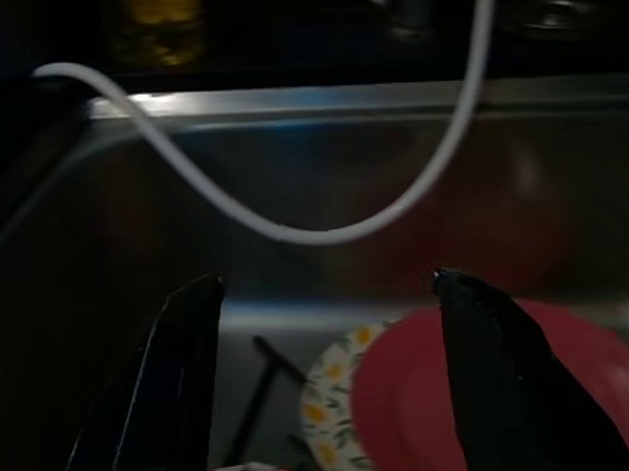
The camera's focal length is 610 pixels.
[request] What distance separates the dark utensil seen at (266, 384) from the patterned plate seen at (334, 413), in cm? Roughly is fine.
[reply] About 6 cm, straight-line.
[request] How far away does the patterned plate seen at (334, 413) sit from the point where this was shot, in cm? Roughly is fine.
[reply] 45 cm or so.
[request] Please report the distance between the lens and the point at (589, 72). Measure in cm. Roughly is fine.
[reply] Somewhere near 43 cm.
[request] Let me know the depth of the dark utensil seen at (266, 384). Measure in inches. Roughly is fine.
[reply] Its depth is about 19 in.
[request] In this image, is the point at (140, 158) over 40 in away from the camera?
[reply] No.
